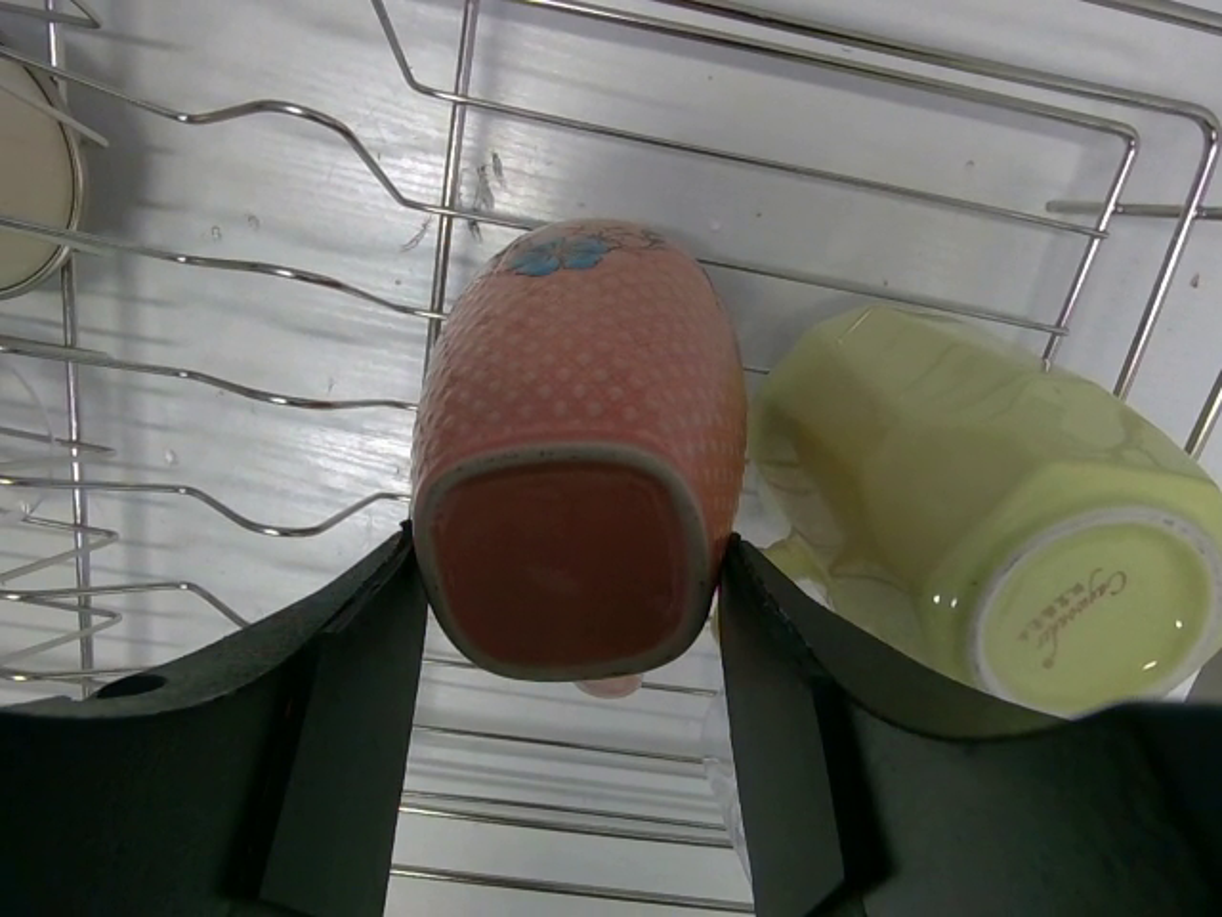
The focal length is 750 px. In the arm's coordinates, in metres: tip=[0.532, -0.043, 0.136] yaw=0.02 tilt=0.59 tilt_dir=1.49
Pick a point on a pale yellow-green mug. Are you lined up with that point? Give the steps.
Pale yellow-green mug: pixel (990, 514)
Spot straight below the gripper: (578, 552)
Offset right in the picture ≈ 0.072 m
Offset up in the picture ≈ 0.015 m
Picture right, in the arm's axes = (cos(yaw), sin(yaw)) = (cos(0.02), sin(0.02)) = (1.000, 0.020)
Picture up, in the arm's axes = (-sin(yaw), cos(yaw)) = (-0.020, 1.000)
Move = offset right × picture right + offset up × picture up = 0.072 × (1.000, 0.020) + 0.015 × (-0.020, 1.000) = (0.072, 0.016) m
Target = tip + move = (0.532, -0.043) + (0.072, 0.016) = (0.604, -0.027) m
Distance to move = √(0.072² + 0.016²) = 0.074 m
Lined up (within 0.02 m)? 0.074 ≥ 0.02, so no
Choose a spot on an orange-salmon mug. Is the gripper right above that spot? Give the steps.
Orange-salmon mug: pixel (579, 459)
Spot straight below the gripper: (578, 552)
Offset right in the picture ≈ 0.000 m
Offset up in the picture ≈ 0.027 m
Picture right, in the arm's axes = (cos(yaw), sin(yaw)) = (cos(0.02), sin(0.02)) = (1.000, 0.020)
Picture up, in the arm's axes = (-sin(yaw), cos(yaw)) = (-0.020, 1.000)
Move = offset right × picture right + offset up × picture up = 0.000 × (1.000, 0.020) + 0.027 × (-0.020, 1.000) = (-0.001, 0.027) m
Target = tip + move = (0.532, -0.043) + (-0.001, 0.027) = (0.531, -0.016) m
Distance to move = √((-0.001)² + 0.027²) = 0.027 m
Lined up (within 0.02 m)? 0.027 ≥ 0.02, so no
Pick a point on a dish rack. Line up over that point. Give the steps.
Dish rack: pixel (913, 172)
Spot straight below the gripper: (578, 552)
Offset right in the picture ≈ 0.110 m
Offset up in the picture ≈ 0.081 m
Picture right, in the arm's axes = (cos(yaw), sin(yaw)) = (cos(0.02), sin(0.02)) = (1.000, 0.020)
Picture up, in the arm's axes = (-sin(yaw), cos(yaw)) = (-0.020, 1.000)
Move = offset right × picture right + offset up × picture up = 0.110 × (1.000, 0.020) + 0.081 × (-0.020, 1.000) = (0.108, 0.083) m
Target = tip + move = (0.532, -0.043) + (0.108, 0.083) = (0.640, 0.040) m
Distance to move = √(0.108² + 0.083²) = 0.136 m
Lined up before moving (within 0.02 m)? 0.136 ≥ 0.02, so no
